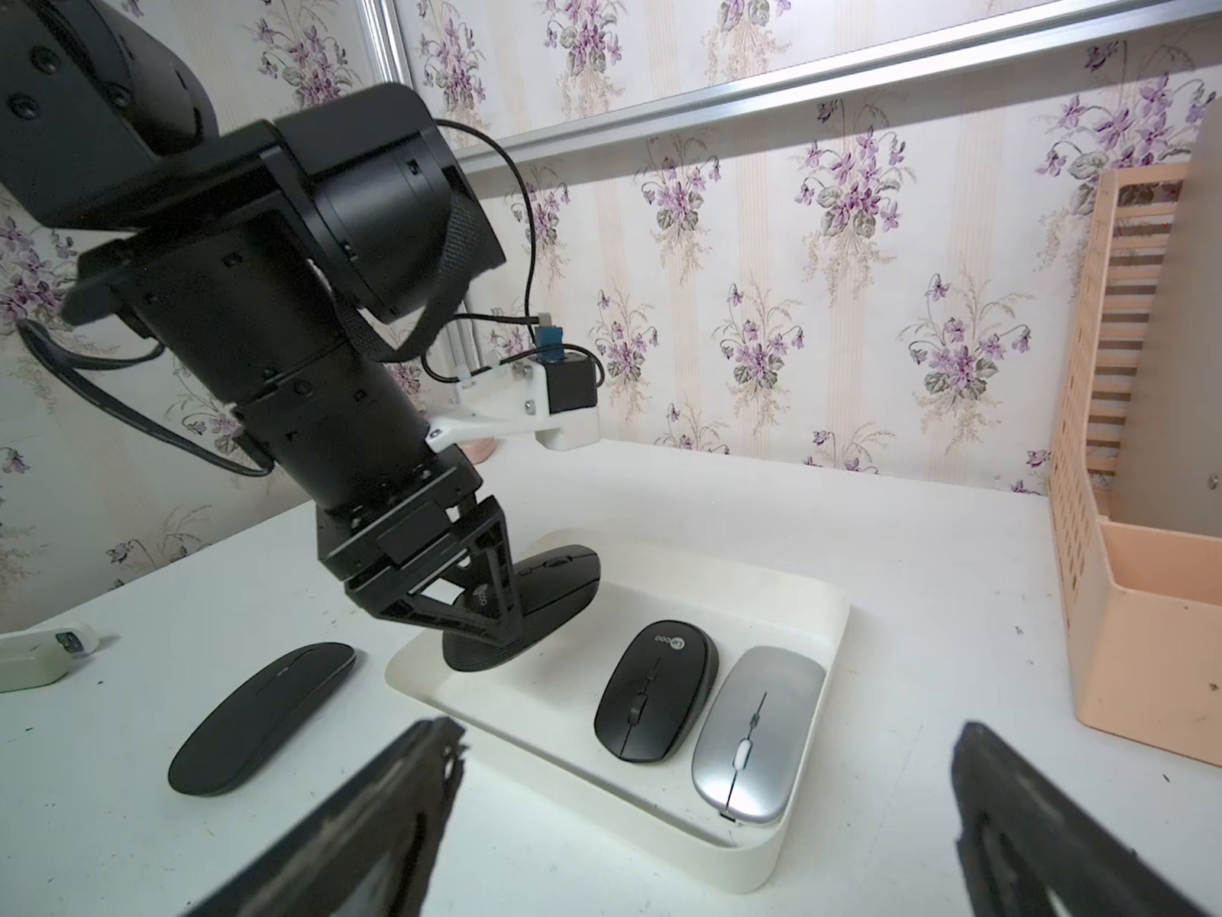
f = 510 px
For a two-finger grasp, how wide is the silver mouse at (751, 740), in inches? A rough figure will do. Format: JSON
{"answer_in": 2}
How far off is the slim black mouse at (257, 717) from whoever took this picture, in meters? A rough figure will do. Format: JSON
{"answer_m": 0.33}
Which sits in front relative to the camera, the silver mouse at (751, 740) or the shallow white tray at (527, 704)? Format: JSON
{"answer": "silver mouse"}
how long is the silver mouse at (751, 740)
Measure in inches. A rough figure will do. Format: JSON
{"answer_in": 4}
